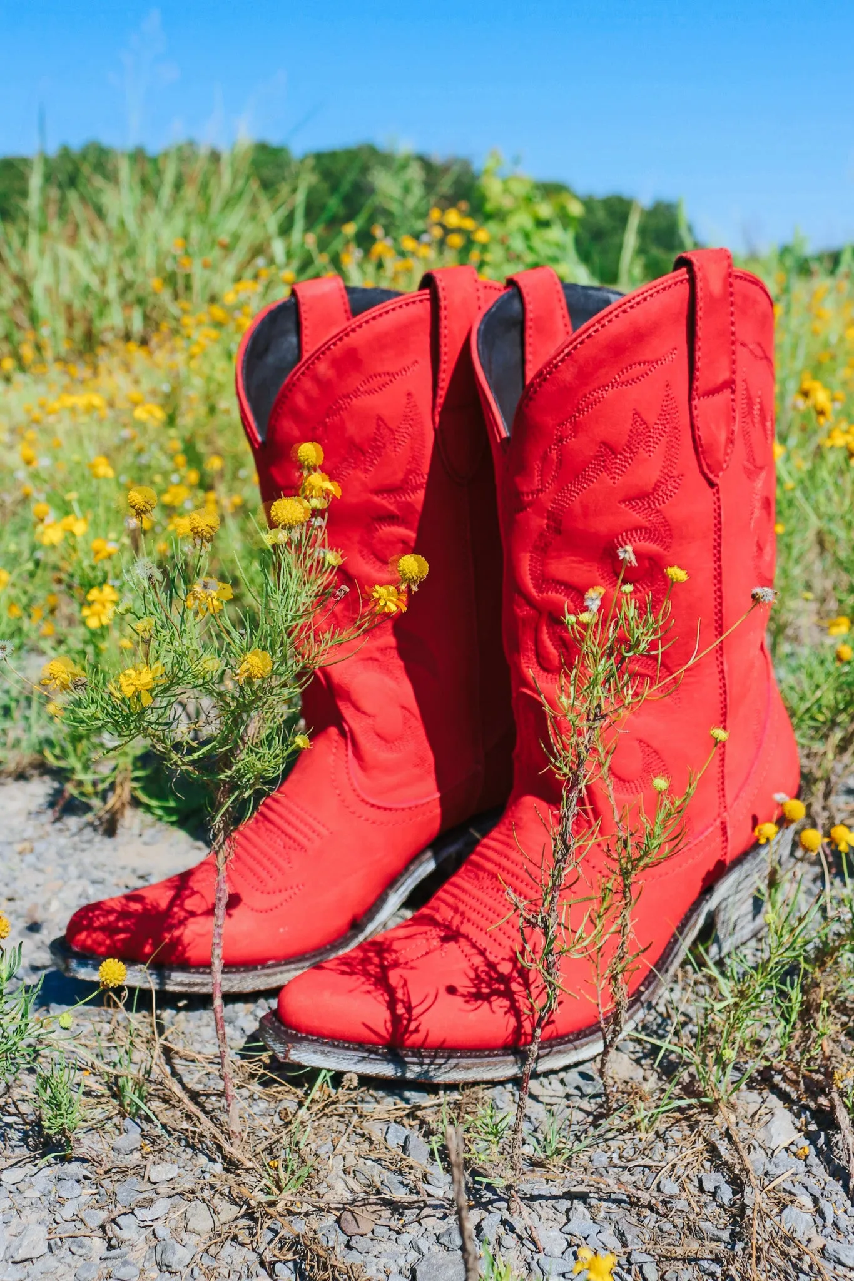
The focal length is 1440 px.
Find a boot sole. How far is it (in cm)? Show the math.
Location: (560, 1052)
Endpoints: (279, 1059), (786, 860)
Span in pixels = sqrt((786 - 279)^2 + (1059 - 860)^2) = 545 px
Real span ≈ 21.1 cm
Depth = focal length * real span / span in pixels = 1440 * 21.1 / 545 = 55.8 cm
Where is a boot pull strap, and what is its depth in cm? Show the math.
Location: (712, 356)
Endpoints: (707, 249), (714, 482)
Span in pixels = sqrt((714 - 707)^2 + (482 - 249)^2) = 233 px
Real span ≈ 8.8 cm
Depth = focal length * real span / span in pixels = 1440 * 8.8 / 233 = 54.4 cm
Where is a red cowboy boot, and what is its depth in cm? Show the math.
Location: (562, 531)
Endpoints: (473, 1076), (716, 250)
Span in pixels = sqrt((716 - 473)^2 + (1076 - 250)^2) = 861 px
Real span ≈ 33.7 cm
Depth = focal length * real span / span in pixels = 1440 * 33.7 / 861 = 56.4 cm
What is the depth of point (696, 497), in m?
0.555
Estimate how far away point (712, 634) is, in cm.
58.0
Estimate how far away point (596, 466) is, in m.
0.543
